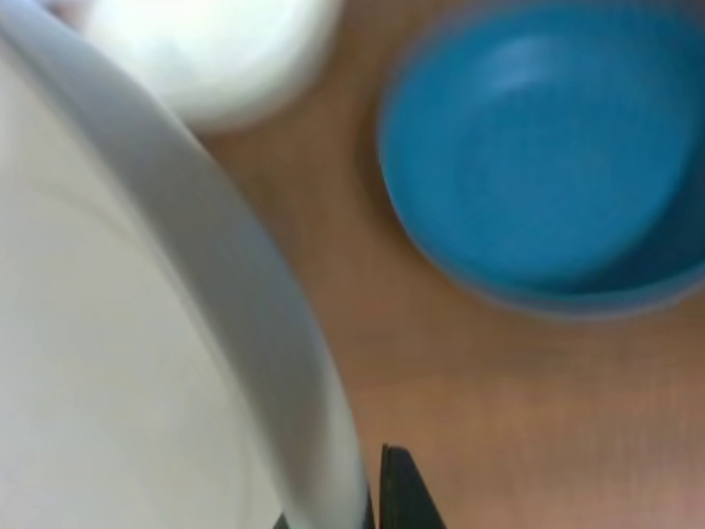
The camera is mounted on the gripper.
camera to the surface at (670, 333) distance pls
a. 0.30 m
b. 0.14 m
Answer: a
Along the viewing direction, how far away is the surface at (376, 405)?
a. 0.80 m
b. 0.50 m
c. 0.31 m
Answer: c
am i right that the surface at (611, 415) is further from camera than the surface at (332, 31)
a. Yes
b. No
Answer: b
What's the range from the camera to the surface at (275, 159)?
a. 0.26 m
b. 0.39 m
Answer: b
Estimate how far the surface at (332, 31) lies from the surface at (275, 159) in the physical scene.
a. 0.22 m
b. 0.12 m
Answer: b
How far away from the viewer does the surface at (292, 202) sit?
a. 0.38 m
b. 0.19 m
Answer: a
